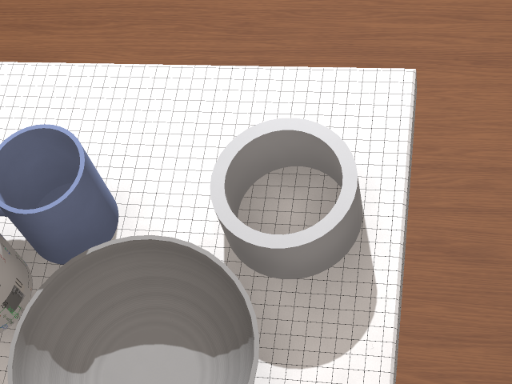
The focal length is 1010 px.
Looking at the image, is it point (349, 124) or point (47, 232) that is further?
point (349, 124)

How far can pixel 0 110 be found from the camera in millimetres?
767

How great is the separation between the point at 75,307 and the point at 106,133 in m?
0.15

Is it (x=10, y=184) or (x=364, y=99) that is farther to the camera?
(x=364, y=99)

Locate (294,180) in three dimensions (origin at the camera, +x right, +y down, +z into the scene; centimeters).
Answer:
(2.7, -0.8, 69.6)

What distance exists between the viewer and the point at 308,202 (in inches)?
27.02

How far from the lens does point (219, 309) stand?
2.100 ft

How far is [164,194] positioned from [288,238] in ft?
0.40

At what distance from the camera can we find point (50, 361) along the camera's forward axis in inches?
25.19

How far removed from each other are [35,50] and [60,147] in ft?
4.23

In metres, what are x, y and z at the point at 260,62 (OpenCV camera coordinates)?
(0.008, -0.233, 1.813)

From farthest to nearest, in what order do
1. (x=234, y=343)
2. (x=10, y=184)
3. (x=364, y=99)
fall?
(x=364, y=99) → (x=10, y=184) → (x=234, y=343)

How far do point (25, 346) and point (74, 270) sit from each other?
2.22 inches

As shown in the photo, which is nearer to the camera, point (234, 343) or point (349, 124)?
point (234, 343)

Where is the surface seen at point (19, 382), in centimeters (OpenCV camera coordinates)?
(-14.4, 11.6, 61.4)

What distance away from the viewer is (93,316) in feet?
2.16

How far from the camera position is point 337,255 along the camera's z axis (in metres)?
0.65

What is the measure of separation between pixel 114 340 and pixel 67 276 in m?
0.05

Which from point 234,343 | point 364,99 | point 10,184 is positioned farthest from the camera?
point 364,99

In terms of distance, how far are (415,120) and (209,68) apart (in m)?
1.00

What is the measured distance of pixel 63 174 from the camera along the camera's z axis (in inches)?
27.89

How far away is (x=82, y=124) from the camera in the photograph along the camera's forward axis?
29.44 inches

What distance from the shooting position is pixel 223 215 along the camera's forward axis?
25.08 inches
